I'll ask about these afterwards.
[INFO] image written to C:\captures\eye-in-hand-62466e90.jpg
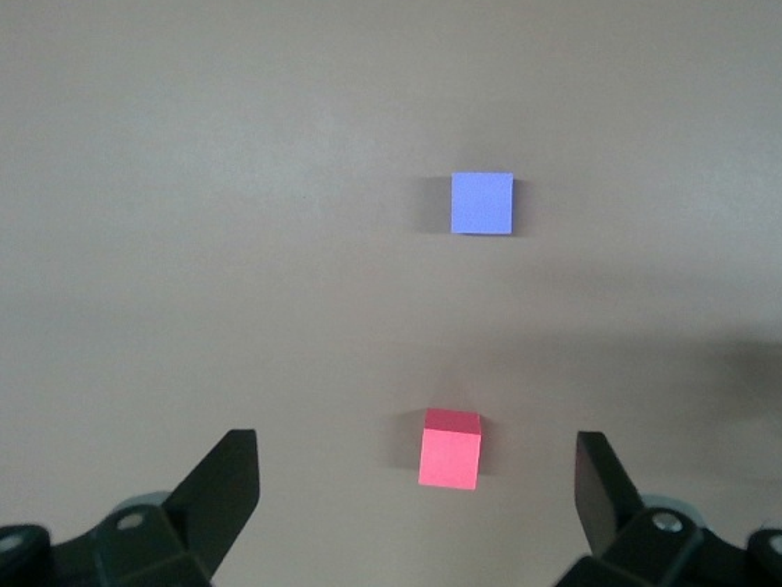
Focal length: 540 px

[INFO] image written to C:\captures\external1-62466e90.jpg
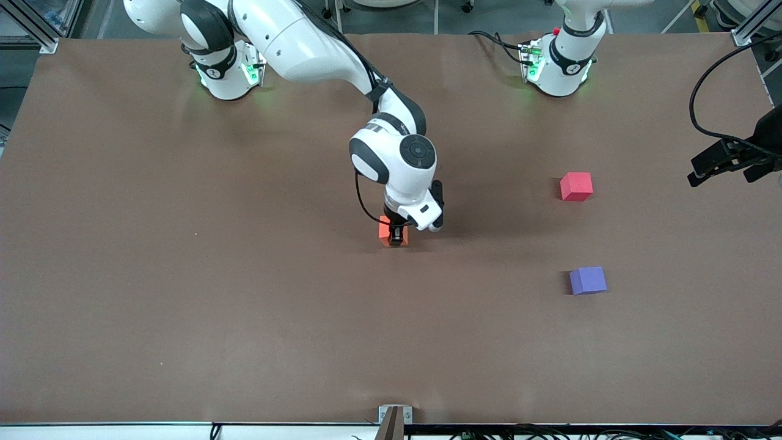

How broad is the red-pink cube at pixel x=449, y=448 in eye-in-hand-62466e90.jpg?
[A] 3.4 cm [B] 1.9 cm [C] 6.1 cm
C
